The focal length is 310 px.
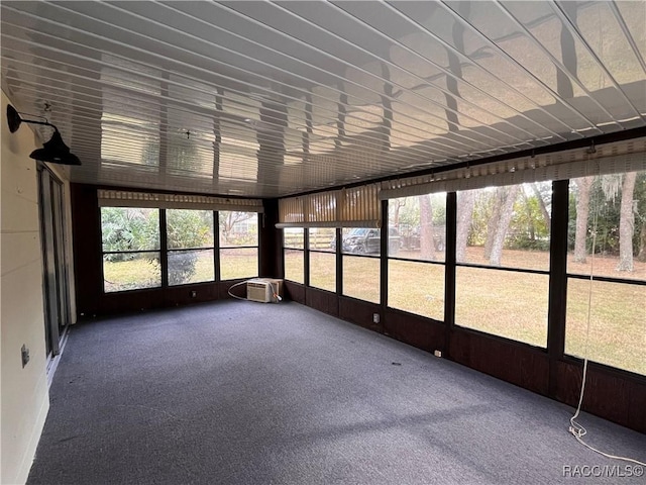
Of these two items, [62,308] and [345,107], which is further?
[62,308]

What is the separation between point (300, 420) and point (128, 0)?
2.88 m

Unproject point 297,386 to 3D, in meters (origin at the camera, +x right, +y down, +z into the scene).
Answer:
(-0.27, 1.49, 3.26)

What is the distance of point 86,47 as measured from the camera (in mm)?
1392

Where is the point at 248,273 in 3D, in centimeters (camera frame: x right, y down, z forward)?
(-179, 74, 757)

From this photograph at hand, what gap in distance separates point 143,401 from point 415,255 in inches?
143

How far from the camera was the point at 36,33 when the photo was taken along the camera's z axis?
50.5 inches

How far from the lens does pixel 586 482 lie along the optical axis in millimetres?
2037

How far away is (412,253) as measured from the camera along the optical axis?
4.54 metres

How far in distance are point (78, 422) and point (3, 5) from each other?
2.93 m

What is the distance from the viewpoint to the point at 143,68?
1.57m

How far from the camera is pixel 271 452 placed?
2.29 metres

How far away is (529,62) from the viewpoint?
1497 mm

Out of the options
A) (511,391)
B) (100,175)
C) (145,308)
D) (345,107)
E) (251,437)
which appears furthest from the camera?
(145,308)

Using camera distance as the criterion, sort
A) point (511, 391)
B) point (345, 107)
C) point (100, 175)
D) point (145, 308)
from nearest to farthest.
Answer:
point (345, 107) < point (511, 391) < point (100, 175) < point (145, 308)

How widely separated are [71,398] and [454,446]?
3445 millimetres

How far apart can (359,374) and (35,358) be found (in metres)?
2.93

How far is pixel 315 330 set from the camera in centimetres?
507

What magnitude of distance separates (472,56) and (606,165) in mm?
2008

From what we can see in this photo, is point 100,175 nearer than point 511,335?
No

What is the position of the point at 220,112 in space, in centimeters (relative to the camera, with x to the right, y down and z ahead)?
(-71, -89, 216)

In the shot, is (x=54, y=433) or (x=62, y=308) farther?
(x=62, y=308)

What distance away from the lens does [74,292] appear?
539cm
